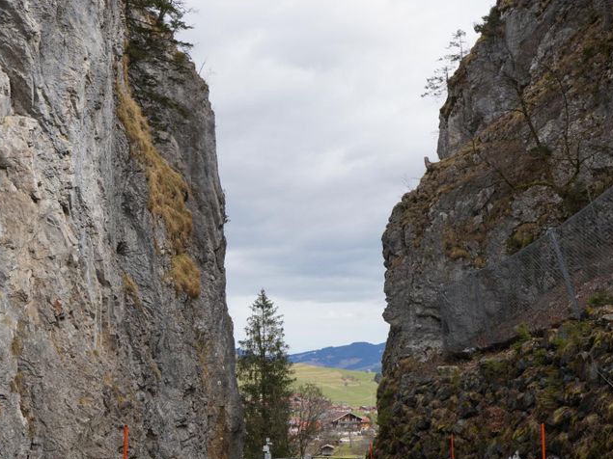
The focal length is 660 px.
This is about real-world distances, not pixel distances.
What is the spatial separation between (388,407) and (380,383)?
2.43m

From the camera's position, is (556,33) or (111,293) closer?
(111,293)

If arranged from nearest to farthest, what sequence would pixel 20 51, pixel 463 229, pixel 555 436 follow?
pixel 555 436 < pixel 20 51 < pixel 463 229

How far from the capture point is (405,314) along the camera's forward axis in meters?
26.3

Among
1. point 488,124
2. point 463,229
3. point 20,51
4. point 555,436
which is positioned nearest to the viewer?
point 555,436

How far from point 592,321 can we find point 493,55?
21.7 meters

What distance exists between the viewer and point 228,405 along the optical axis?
1050 inches

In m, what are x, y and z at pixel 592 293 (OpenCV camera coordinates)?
(5.97, 1.34, 13.88)

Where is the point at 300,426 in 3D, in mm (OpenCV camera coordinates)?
(-506, 17124, 57460)

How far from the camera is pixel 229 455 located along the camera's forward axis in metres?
26.2

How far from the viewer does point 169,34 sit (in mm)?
30077

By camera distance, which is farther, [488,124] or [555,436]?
[488,124]

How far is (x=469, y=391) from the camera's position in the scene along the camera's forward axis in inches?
666

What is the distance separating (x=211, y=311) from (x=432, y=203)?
397 inches

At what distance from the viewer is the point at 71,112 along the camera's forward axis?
15521 millimetres

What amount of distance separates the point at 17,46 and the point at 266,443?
37.2 meters

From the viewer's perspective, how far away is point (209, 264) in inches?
1075

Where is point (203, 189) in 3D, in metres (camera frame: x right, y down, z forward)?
(-4.58, -1.78, 29.37)

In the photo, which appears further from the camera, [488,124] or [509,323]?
[488,124]

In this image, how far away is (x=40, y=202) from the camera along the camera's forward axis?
44.9ft

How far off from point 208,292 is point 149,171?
637cm

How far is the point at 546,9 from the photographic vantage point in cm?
2752

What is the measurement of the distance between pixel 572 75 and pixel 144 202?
602 inches
